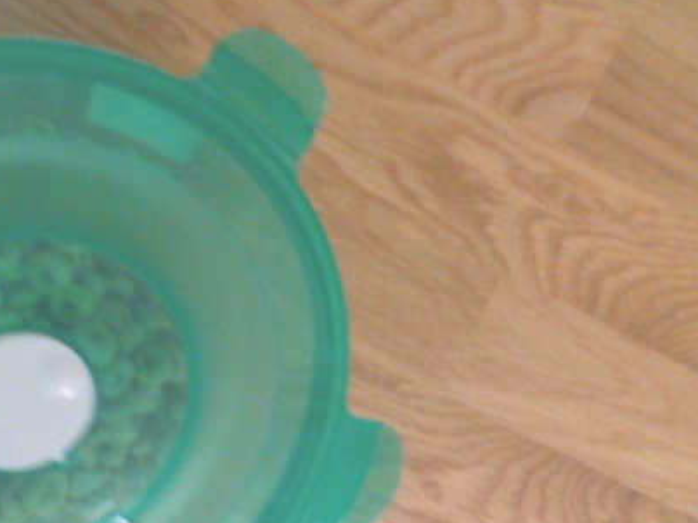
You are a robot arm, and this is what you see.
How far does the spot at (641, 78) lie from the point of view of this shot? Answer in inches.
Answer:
15.1
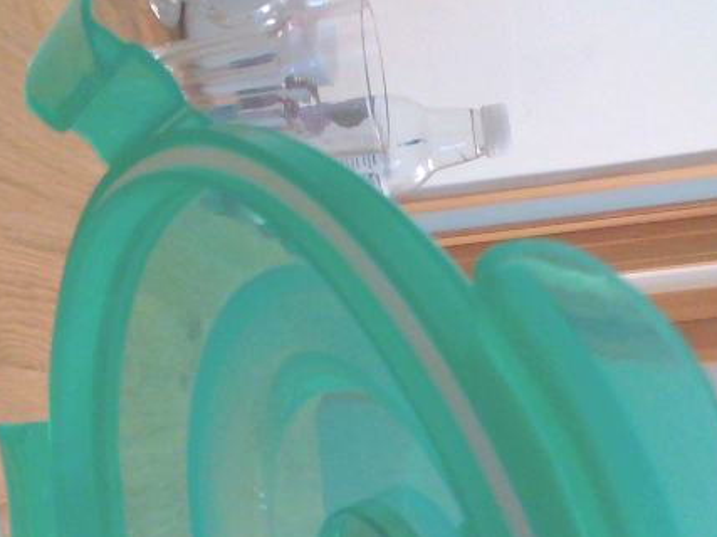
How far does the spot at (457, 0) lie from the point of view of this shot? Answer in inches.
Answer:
35.0
